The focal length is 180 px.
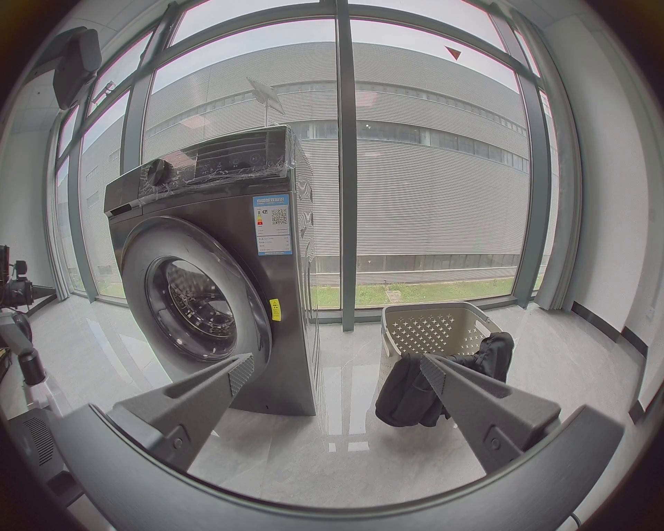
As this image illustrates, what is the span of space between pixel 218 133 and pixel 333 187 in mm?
729

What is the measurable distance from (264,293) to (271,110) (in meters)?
0.977

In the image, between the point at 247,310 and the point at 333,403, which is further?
the point at 333,403

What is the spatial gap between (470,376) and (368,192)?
3.113 feet

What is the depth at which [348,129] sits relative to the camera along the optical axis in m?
0.666

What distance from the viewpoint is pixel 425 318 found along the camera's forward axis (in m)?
0.609

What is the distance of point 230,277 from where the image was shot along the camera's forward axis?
29.7cm

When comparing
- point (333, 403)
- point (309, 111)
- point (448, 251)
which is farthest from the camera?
point (448, 251)

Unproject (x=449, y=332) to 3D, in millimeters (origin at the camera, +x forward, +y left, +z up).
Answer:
(617, -468, -271)

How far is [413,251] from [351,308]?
19.45 inches

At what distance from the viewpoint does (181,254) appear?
295 millimetres

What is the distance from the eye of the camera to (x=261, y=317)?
31.6 cm

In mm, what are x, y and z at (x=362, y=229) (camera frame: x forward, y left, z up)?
(961, -166, 196)

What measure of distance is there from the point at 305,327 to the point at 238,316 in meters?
0.150

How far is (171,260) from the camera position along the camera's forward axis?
33.1cm

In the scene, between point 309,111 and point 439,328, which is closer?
point 439,328

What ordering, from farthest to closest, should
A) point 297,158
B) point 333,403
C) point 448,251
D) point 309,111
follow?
point 448,251
point 309,111
point 333,403
point 297,158

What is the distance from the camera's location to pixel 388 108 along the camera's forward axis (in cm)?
72.9

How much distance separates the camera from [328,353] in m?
0.834

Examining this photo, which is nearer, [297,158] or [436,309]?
[297,158]

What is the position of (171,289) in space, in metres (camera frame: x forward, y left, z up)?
(0.401, 0.459, -0.070)

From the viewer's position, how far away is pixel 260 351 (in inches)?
13.73

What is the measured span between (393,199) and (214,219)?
864 mm
